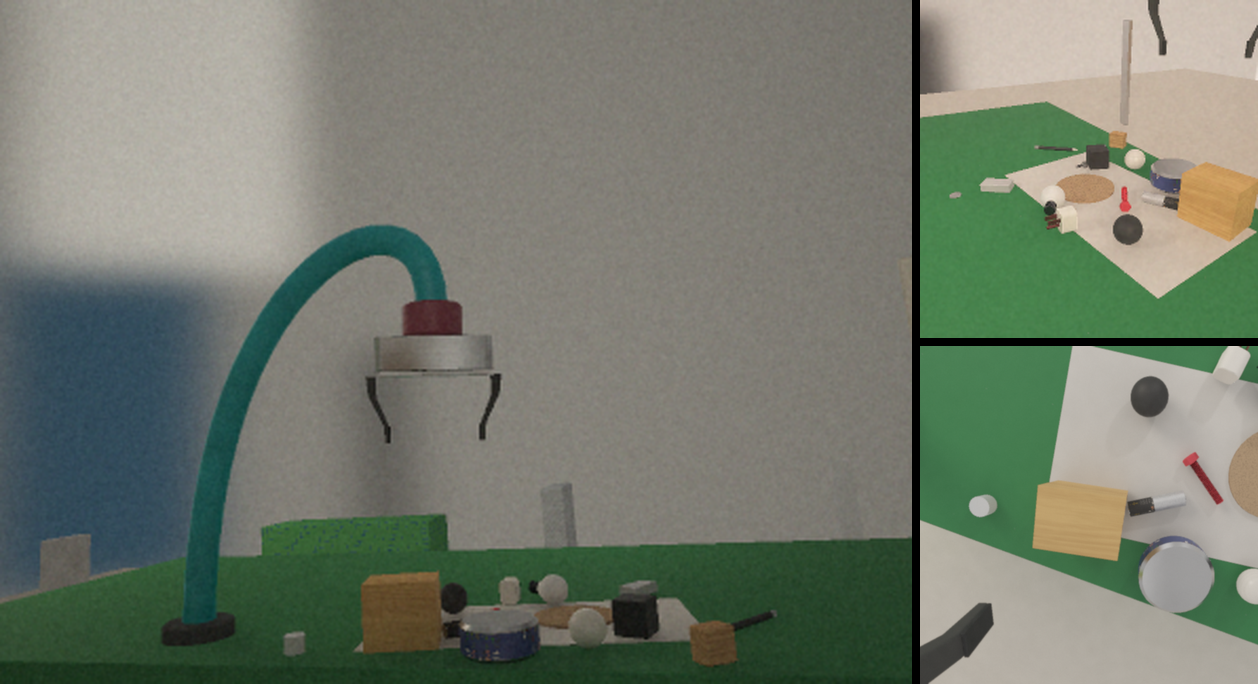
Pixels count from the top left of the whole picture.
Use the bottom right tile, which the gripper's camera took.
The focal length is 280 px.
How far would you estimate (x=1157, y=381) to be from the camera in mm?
271

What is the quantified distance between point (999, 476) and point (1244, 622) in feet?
1.16

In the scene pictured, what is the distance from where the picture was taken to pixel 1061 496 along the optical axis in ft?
0.88

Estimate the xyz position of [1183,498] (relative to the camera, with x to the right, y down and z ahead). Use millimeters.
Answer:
(106, -18, 303)

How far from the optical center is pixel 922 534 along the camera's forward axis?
1.10 m

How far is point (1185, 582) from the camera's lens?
304mm

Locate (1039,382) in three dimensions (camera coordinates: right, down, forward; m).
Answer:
(-0.053, -0.148, 0.324)

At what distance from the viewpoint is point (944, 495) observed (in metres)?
0.37

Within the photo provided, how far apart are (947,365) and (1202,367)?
28.2 cm

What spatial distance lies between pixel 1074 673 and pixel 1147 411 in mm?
1106

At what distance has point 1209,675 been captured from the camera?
1026mm

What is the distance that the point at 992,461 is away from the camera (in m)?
0.35

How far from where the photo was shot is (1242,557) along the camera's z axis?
32.2 cm
